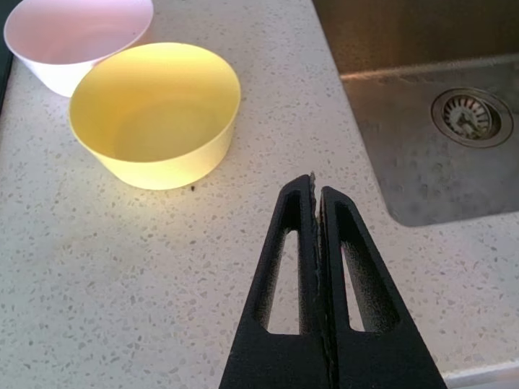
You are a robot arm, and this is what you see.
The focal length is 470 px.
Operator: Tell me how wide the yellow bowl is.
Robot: It's about 11.4 centimetres across.
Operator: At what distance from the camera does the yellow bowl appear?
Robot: Roughly 36.7 centimetres.
